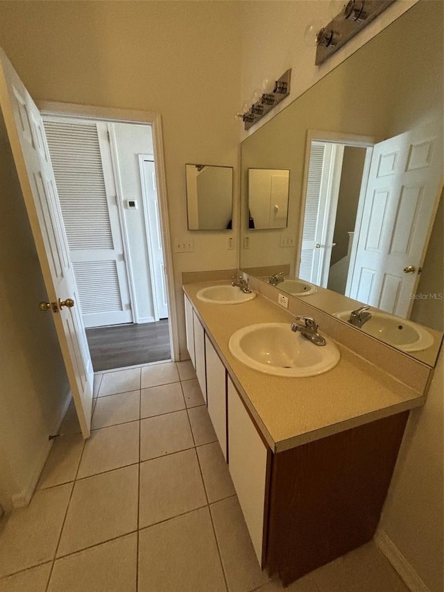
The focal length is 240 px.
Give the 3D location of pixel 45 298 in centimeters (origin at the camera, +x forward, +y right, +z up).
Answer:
(168, -123, -2)

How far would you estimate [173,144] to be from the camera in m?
1.77

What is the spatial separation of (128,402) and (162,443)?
1.57 ft

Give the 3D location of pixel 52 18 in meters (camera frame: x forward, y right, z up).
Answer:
(1.39, -0.98, 1.61)

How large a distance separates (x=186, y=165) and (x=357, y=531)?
2.27 meters

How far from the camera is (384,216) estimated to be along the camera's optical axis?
87cm

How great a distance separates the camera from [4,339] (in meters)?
1.15

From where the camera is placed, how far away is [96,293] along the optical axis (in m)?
3.02

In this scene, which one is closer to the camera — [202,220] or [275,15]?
[275,15]

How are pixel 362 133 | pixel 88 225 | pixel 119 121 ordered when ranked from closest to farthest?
1. pixel 362 133
2. pixel 119 121
3. pixel 88 225

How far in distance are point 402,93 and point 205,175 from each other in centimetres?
136

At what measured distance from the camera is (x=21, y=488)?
1.16 m

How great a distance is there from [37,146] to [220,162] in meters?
1.20

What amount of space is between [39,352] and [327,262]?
5.84 feet

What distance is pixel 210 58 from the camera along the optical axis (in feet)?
5.53

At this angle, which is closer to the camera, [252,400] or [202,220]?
[252,400]

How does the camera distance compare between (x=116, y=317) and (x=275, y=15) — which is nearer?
(x=275, y=15)

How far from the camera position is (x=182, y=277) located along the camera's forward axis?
2.07 metres

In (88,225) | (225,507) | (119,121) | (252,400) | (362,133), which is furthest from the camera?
(88,225)

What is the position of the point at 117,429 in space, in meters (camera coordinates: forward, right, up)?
(1.59, -0.69, -0.88)

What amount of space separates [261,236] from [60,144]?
237 cm

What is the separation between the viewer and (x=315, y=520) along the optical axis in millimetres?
804

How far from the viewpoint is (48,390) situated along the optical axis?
5.16 feet
